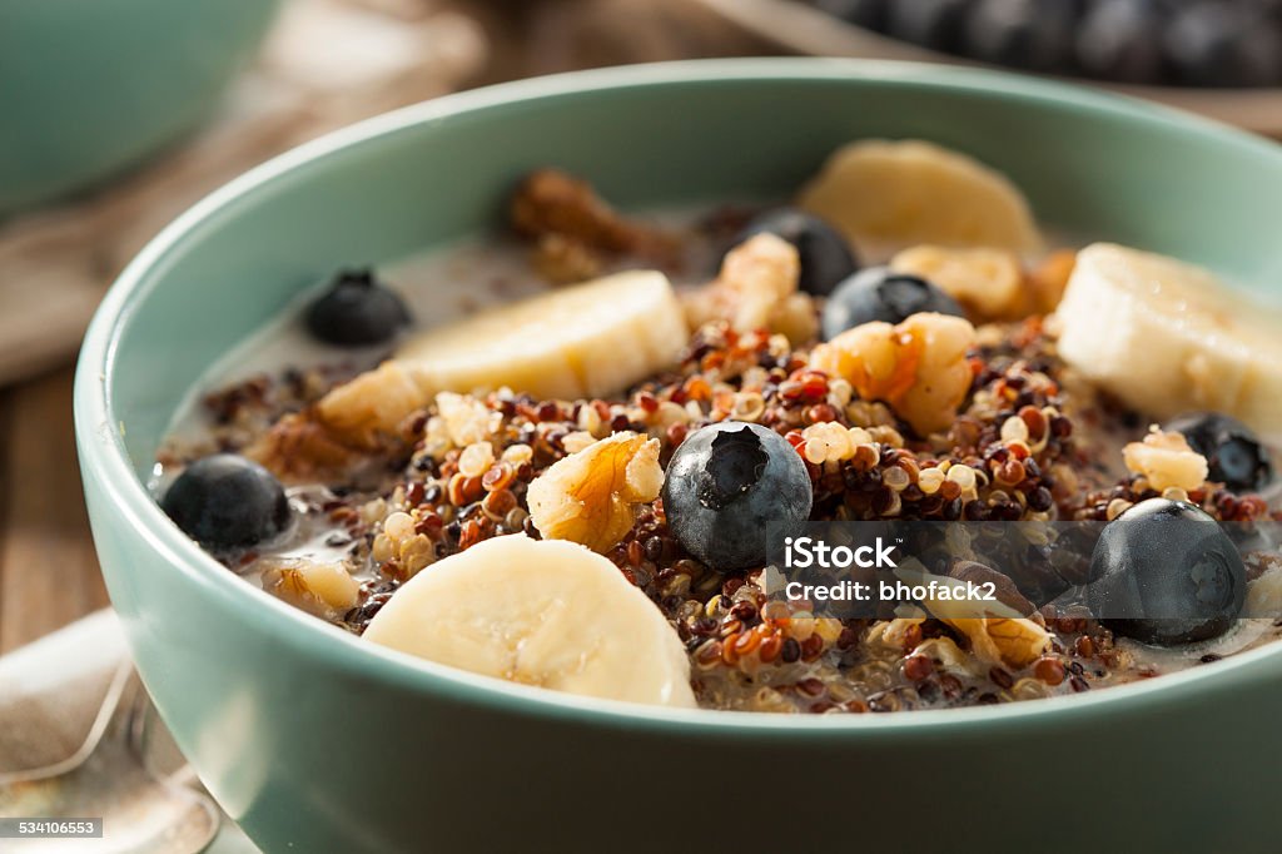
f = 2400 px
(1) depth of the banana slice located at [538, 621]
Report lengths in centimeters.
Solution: It's roughly 22.4 cm from the lens.
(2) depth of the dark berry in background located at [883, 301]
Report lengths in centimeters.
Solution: It's roughly 28.1 cm from the lens.
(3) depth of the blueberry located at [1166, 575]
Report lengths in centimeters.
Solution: It's roughly 24.1 cm from the lens.
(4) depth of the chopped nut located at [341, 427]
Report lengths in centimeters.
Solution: It's roughly 27.1 cm from the lens.
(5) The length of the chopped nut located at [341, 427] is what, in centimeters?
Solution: Around 1.9 cm long.
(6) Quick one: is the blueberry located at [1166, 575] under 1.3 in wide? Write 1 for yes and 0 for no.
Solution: 1
